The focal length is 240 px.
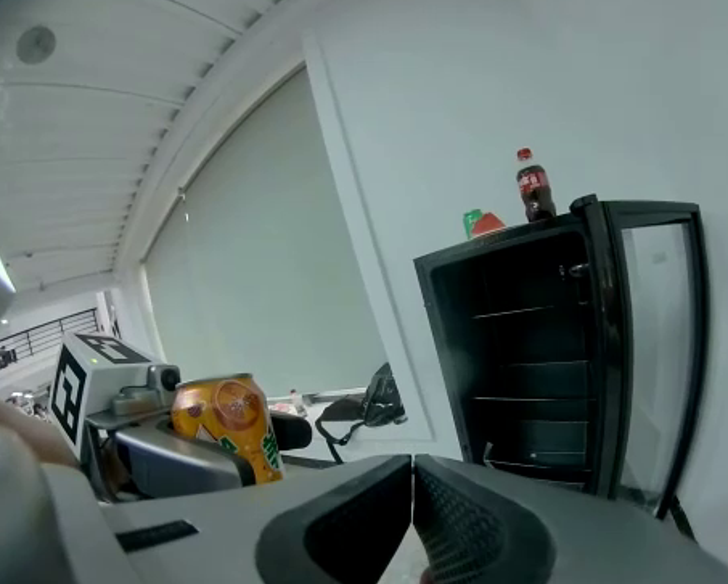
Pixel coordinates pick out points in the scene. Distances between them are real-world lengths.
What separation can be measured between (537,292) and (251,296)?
1.74m

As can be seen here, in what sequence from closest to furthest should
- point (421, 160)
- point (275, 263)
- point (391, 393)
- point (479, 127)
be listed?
point (479, 127)
point (421, 160)
point (391, 393)
point (275, 263)

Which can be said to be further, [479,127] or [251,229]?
[251,229]

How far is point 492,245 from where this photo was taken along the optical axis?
430 mm

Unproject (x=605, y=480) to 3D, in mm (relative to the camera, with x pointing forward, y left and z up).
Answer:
(239, -466, -363)

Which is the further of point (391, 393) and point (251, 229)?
point (251, 229)

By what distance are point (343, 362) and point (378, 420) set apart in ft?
1.34

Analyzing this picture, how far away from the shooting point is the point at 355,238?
3.505 feet

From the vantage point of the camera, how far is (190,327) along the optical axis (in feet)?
8.12

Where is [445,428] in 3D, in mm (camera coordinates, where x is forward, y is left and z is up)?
(943, -356, -618)

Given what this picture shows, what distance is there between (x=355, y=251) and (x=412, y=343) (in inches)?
18.17

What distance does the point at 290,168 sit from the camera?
4.566ft

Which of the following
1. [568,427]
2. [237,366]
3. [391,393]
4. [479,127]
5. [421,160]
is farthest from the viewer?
[237,366]

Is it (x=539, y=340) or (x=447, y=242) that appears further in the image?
(x=447, y=242)

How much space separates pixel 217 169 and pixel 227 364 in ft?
5.40

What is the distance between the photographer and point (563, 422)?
1.855 feet

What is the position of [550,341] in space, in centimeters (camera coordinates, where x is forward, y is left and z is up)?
(59.3, -56.5, -13.7)

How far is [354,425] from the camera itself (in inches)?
47.26

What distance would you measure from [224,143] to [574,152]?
2.26m

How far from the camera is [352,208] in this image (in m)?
1.06

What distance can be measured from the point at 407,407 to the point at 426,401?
0.11m

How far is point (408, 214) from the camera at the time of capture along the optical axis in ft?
3.05

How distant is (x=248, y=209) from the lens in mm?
1647
